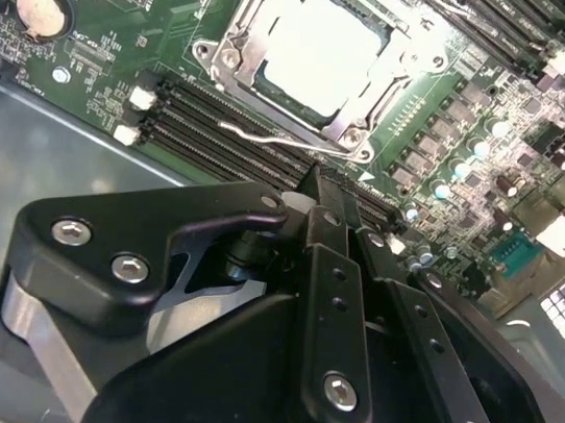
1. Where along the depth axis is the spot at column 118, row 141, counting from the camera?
8.5 in or so.
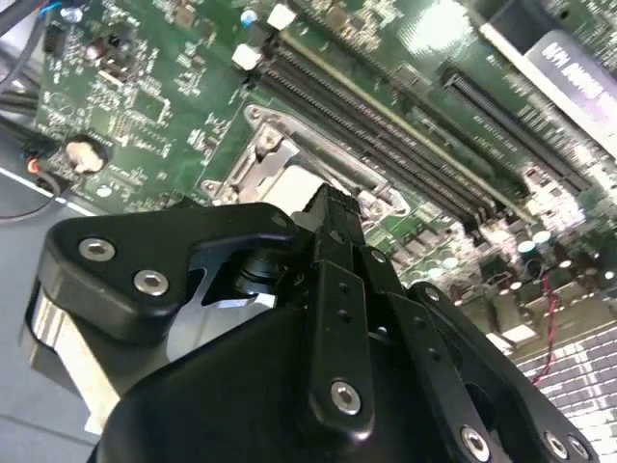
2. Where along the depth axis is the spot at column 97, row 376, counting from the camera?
2.6 in or so.
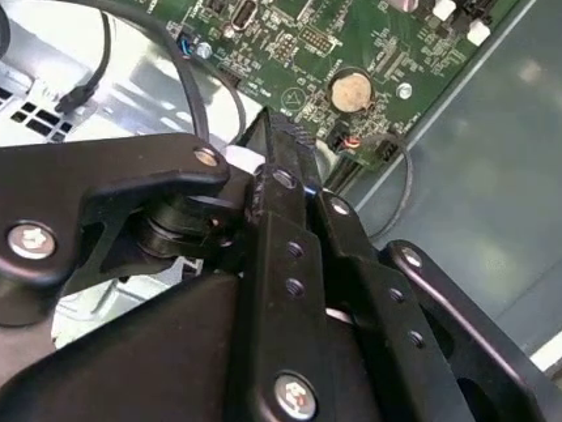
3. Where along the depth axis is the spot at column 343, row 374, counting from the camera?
3.4 in or so.
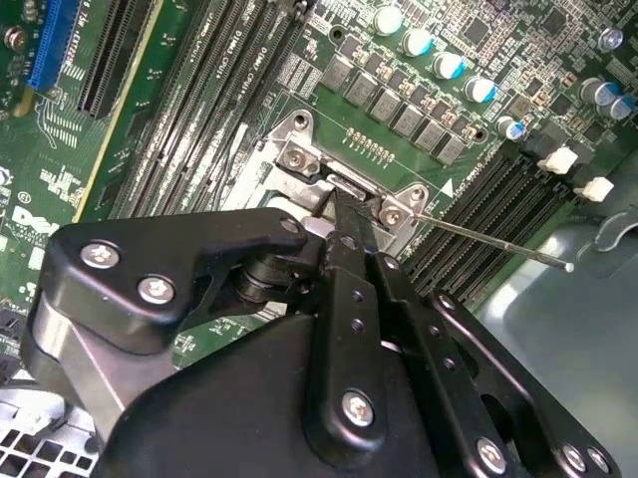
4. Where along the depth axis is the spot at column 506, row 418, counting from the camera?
3.9 in or so.
